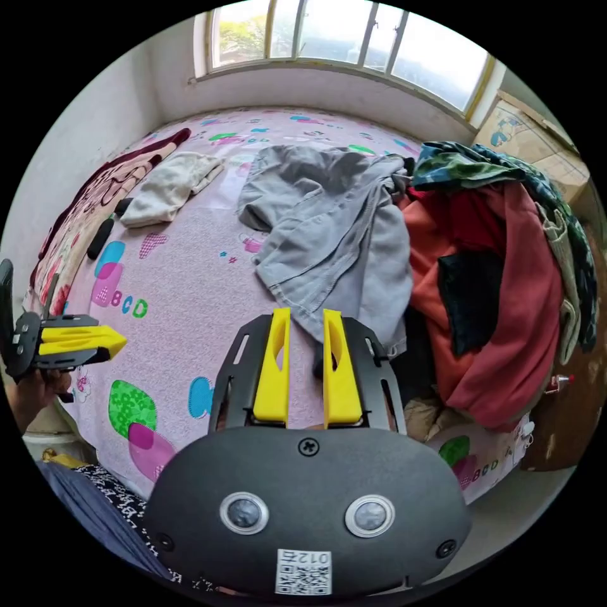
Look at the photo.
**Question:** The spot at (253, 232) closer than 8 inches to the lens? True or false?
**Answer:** false

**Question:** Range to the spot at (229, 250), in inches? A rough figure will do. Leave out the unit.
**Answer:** 15

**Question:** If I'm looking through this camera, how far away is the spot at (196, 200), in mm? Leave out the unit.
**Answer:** 418

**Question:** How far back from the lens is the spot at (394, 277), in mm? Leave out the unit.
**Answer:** 256

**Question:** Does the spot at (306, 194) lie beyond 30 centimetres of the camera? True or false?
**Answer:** true

